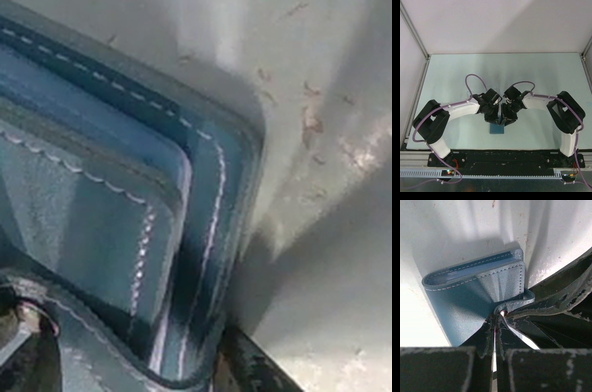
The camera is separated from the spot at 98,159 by 10.3 cm.
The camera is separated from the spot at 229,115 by 10.1 cm.
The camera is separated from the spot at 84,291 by 12.6 cm.
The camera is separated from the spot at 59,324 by 13.4 cm.
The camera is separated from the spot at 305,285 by 11.8 cm.
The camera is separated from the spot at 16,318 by 13.9 cm.
